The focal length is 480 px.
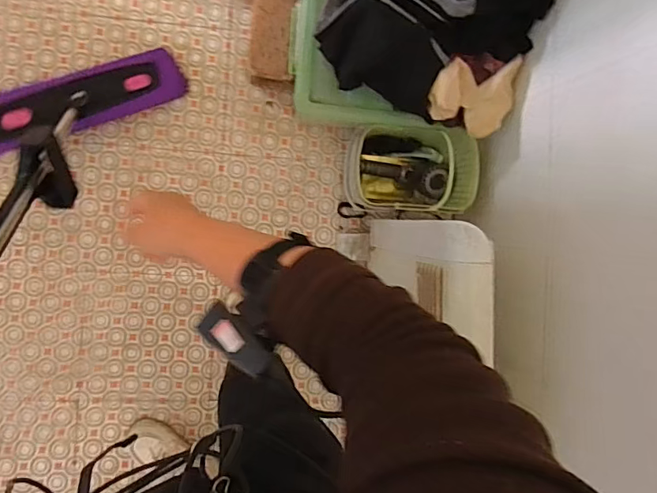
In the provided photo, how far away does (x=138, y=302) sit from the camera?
116.5 cm

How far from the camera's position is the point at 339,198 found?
4.103ft

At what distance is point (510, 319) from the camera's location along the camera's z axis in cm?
108.4

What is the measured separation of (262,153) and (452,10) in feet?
1.819

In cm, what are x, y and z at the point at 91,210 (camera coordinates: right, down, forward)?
(-57.8, -8.9, 112.0)

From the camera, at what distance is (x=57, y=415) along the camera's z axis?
115.4cm

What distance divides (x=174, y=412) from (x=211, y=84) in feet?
2.698

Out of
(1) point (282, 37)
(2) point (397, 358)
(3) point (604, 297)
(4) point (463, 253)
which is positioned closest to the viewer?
(2) point (397, 358)

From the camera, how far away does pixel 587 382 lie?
91.8 centimetres

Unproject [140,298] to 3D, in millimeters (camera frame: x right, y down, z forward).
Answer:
(-468, 127, 1167)

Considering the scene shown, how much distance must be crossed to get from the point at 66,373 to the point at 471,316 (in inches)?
37.77

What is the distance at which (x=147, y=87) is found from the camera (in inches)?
43.20

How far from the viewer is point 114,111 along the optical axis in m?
1.088

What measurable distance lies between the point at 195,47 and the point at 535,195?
86.1cm

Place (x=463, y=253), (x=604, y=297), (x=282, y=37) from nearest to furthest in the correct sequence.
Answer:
(x=463, y=253) < (x=604, y=297) < (x=282, y=37)

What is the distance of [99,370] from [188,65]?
0.784m

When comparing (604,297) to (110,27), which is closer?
(604,297)

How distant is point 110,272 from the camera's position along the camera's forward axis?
1.152 metres

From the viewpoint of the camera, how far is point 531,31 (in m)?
0.989

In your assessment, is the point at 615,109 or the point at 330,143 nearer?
the point at 615,109

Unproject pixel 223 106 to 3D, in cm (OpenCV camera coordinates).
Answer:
(-26.6, -35.6, 117.1)

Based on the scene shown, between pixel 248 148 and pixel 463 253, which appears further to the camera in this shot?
pixel 248 148

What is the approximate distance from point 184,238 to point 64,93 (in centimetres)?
80.7
